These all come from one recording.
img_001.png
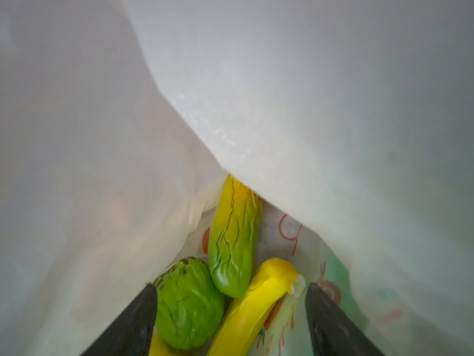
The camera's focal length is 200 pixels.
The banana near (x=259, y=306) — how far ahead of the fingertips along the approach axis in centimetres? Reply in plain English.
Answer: 4.7 cm or so.
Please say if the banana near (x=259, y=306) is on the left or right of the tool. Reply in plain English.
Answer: Pretty sure it's right.
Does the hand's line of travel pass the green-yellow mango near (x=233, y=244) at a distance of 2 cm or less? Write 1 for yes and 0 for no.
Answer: 0
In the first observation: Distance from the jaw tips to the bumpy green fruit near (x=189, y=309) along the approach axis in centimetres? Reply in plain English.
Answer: 4.4 cm ahead.
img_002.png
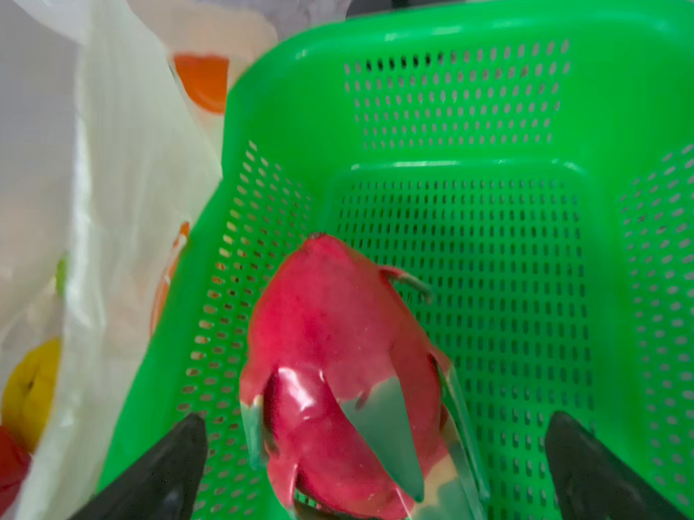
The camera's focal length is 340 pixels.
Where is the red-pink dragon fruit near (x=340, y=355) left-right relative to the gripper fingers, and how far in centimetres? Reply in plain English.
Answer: It's 1.3 cm to the left.
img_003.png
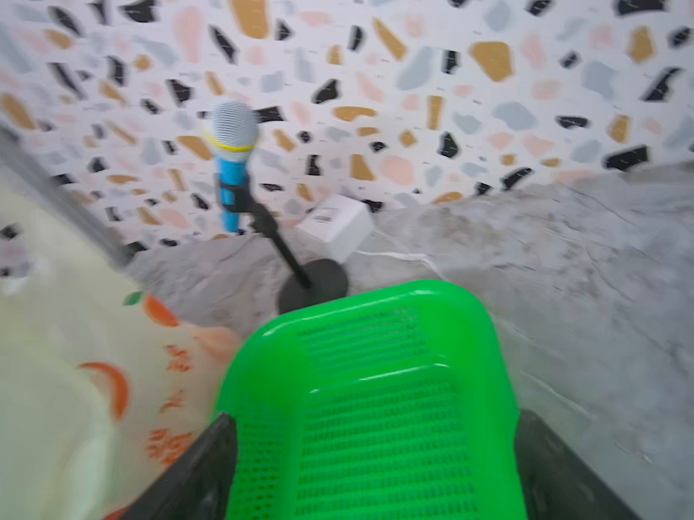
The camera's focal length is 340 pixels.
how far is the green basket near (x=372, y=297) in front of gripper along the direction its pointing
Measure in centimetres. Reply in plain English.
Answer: Approx. 22.9 cm.
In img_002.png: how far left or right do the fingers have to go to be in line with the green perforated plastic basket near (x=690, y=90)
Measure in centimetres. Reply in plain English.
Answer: For the green perforated plastic basket near (x=690, y=90): 15.1 cm to the right.
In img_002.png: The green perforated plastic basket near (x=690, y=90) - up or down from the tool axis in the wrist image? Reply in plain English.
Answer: Up in the wrist-cam view.
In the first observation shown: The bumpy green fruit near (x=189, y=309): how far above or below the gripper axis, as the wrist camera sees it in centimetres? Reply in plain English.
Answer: Approximately 8.1 cm down.
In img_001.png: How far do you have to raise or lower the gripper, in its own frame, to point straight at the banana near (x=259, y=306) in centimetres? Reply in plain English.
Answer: Should be 8.2 cm down.
